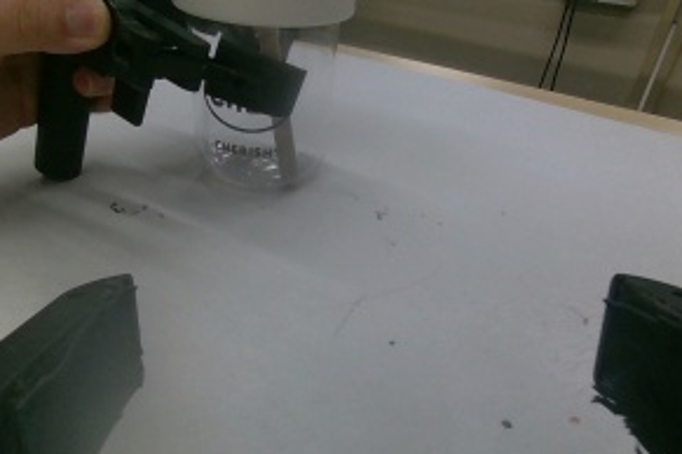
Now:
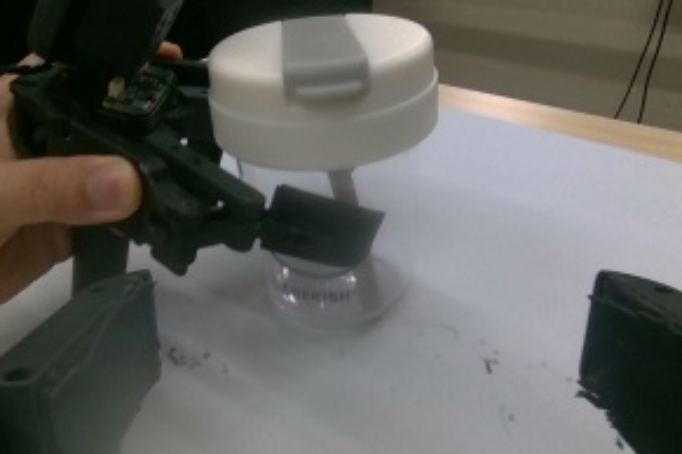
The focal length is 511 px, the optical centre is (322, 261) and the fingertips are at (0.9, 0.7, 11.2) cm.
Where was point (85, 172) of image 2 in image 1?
[63, 3]
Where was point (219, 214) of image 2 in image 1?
[173, 52]
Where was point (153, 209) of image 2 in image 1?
[119, 40]
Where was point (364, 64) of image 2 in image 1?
out of view
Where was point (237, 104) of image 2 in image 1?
out of view
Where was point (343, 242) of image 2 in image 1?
[273, 88]
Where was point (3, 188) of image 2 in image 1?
out of view
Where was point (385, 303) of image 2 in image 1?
[301, 175]
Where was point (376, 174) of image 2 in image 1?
[301, 49]
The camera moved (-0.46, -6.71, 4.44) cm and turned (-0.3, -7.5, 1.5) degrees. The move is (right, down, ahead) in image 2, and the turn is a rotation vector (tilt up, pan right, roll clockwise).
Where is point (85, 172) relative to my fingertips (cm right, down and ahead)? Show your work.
Same point in image 1: (63, 3)
Lens distortion: small
Corrected for the turn = (63, 3) rotated by (0.3, 7.5, -1.5) degrees = (136, 20)
Parallax in y = 20 - 172 = -152 px
Pixels from centre = 20 - 261 = -241 px
Depth = (focal length * move down - pixels from centre * move ahead) / parallax = (511 * (-6.71) - (-241) * 4.44) / (-152) = (-3428.81 - (-1070.04)) / (-152) = -2358.77 / (-152) = 15.5 cm
Right of the camera = (x - centre x) * depth / focal length = (85 - 322) * 15.5 / 511 = -7.2 cm
Down from the camera = (y - centre y) * depth / focal length = (172 - 261) * 15.5 / 511 = -2.7 cm
From the fingertips = (right, down, depth) - fingertips = (-7.2, -2.7, 15.5) - (0.9, 0.7, 11.2) = (-8.1, -3.4, 4.3) cm
Would closing now pinch that exact spot? no
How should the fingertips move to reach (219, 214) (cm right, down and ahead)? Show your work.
Same point in image 1: (173, 52)
Lens distortion: small
Corrected for the turn = (173, 52) rotated by (0.3, 7.5, -1.5) degrees = (238, 58)
Parallax in y = 58 - 214 = -156 px
Pixels from centre = 58 - 261 = -203 px
Depth = (focal length * move down - pixels from centre * move ahead) / parallax = (511 * (-6.71) - (-203) * 4.44) / (-156) = (-3428.81 - (-901.32)) / (-156) = -2527.49 / (-156) = 16.2 cm
Right of the camera = (x - centre x) * depth / focal length = (219 - 322) * 16.2 / 511 = -3.3 cm
Down from the camera = (y - centre y) * depth / focal length = (214 - 261) * 16.2 / 511 = -1.5 cm
From the fingertips = (right, down, depth) - fingertips = (-3.3, -1.5, 16.2) - (0.9, 0.7, 11.2) = (-4.2, -2.2, 5.0) cm
Would closing now pinch that exact spot? no
